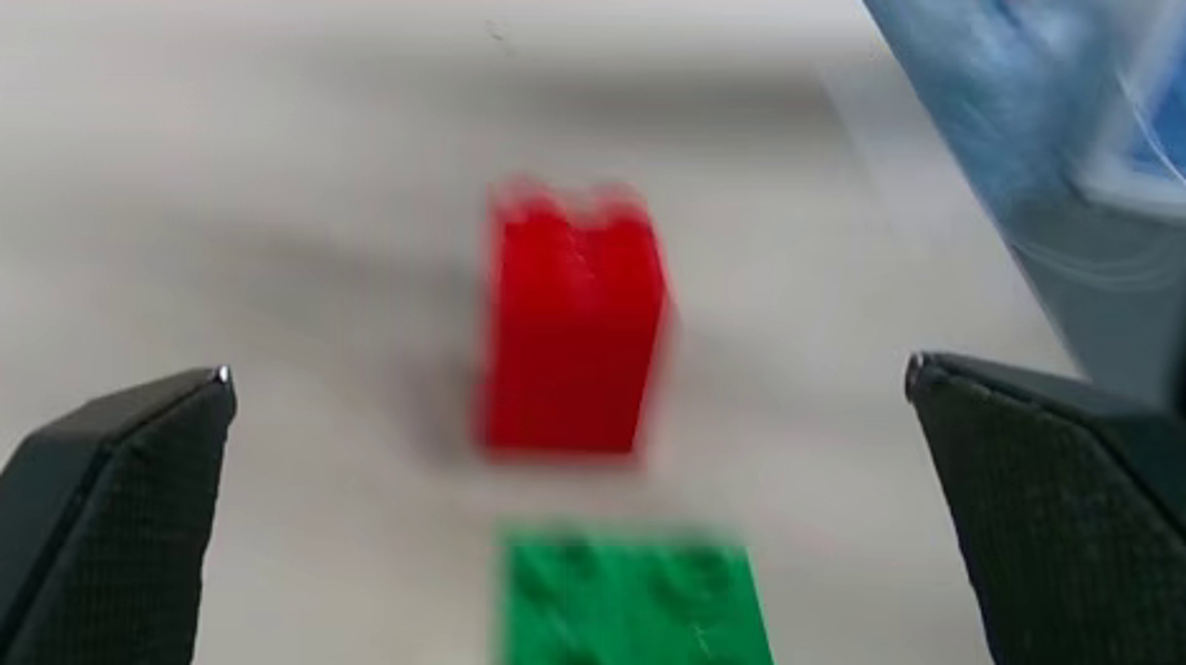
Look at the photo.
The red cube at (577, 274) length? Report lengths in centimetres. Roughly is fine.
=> It comes to about 5cm.
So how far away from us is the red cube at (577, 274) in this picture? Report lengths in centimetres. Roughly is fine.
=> It's about 17cm away.
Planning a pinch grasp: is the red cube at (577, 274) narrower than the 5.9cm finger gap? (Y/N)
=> Y.
